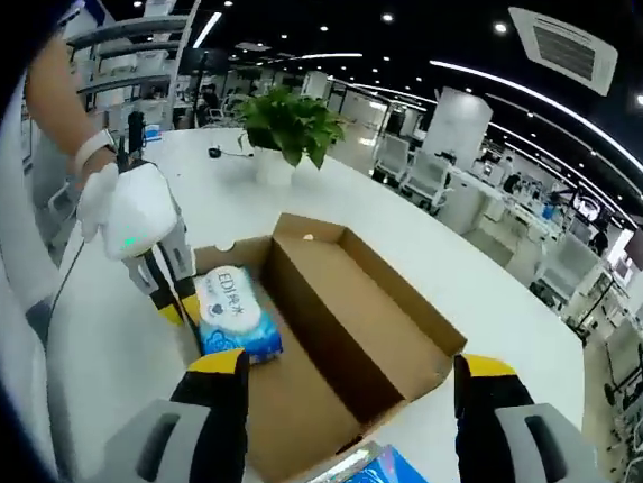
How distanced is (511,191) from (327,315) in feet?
17.306

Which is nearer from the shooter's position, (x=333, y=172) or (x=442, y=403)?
(x=442, y=403)

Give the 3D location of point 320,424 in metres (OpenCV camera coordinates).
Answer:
(-0.007, 0.210, 0.215)

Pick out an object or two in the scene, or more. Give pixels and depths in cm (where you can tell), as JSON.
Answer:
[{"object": "white table", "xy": [113, 348]}, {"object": "pack", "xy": [236, 310], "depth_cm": 26.1}, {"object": "box", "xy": [350, 325], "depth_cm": 25.1}]

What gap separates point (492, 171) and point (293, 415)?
214.80 inches

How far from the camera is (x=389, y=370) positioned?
0.208 meters

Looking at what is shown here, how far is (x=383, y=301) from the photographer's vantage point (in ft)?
1.128

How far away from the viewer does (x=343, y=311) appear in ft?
0.885

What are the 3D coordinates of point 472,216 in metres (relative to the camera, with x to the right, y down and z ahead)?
(2.006, -0.357, 2.685)

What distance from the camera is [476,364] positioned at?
7.5 centimetres

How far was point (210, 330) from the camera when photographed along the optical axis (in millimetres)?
238

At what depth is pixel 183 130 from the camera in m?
1.313

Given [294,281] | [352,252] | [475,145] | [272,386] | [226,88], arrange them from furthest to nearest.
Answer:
1. [226,88]
2. [475,145]
3. [352,252]
4. [294,281]
5. [272,386]

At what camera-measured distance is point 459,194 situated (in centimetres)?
251.6

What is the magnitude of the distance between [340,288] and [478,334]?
331mm

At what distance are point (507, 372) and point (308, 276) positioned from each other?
254 millimetres

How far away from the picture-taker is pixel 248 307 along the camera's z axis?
270mm

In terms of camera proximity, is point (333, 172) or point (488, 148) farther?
point (488, 148)
